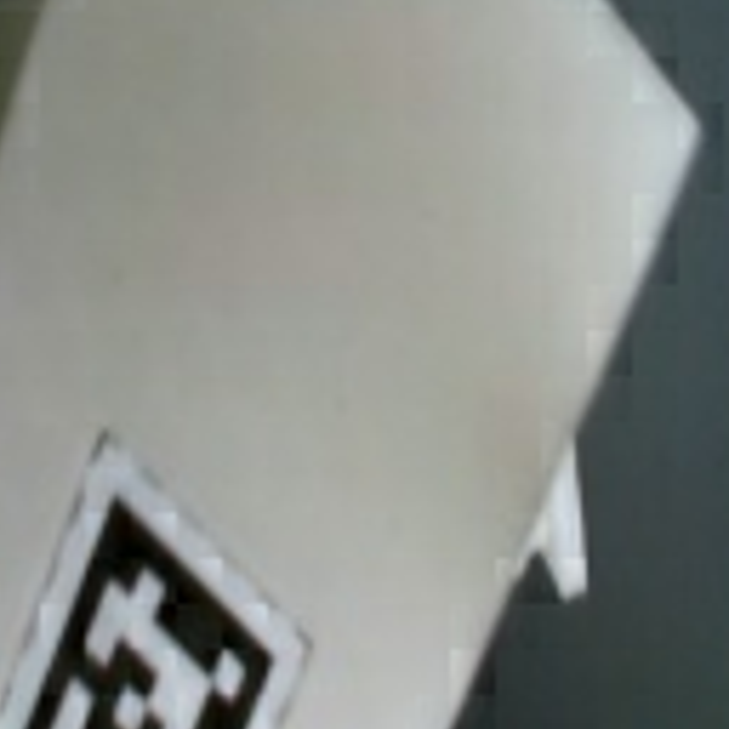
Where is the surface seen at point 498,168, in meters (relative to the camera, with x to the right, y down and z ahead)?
(0.013, -0.011, 0.089)

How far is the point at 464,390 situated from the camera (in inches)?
3.62

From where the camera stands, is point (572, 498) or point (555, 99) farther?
point (572, 498)

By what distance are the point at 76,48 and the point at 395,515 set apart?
0.041 m

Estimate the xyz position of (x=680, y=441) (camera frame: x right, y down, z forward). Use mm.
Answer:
(101, 14, 303)

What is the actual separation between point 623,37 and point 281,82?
33 mm

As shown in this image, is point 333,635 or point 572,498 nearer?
point 333,635

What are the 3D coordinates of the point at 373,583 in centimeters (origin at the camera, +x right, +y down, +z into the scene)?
(0.1, 1.3, 9.4)

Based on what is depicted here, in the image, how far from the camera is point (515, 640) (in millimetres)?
306

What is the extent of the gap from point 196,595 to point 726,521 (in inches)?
10.27

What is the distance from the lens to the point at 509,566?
0.314ft

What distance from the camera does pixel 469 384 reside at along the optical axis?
0.092 m

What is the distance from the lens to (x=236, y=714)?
0.093m

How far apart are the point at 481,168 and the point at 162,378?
3.3 centimetres

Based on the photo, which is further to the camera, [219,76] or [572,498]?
[572,498]

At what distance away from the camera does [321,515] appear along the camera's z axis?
9.2cm

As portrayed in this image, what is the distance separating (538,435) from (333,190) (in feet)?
0.084

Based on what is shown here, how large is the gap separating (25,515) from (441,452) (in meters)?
0.042

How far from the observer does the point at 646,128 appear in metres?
0.090

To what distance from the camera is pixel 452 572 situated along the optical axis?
3.73 inches

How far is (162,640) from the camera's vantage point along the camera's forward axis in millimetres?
91
